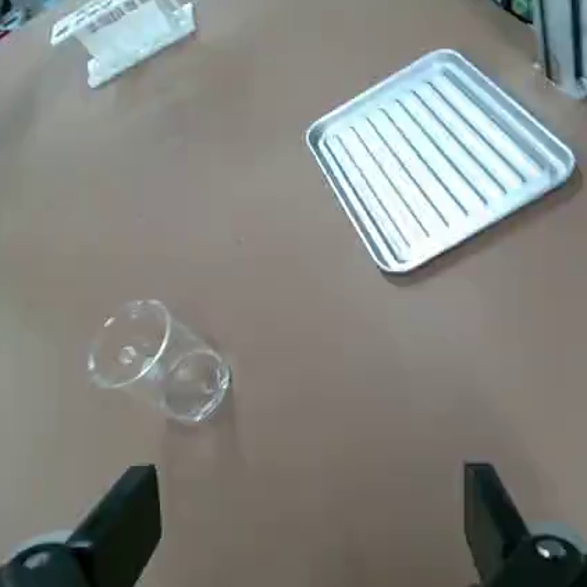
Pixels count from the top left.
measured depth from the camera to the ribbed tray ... 53.8cm.
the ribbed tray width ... 20.3cm.
